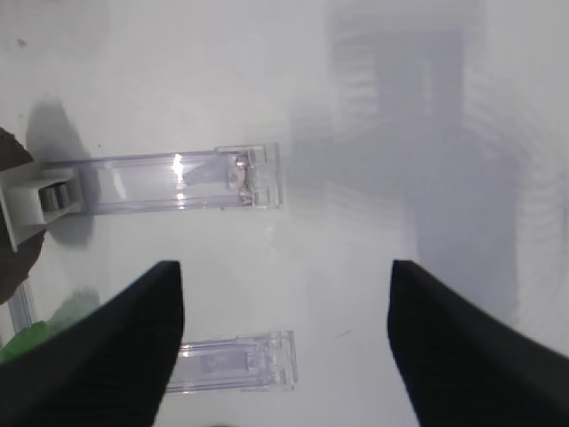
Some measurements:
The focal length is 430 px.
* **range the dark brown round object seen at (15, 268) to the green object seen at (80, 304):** 6.5 cm.
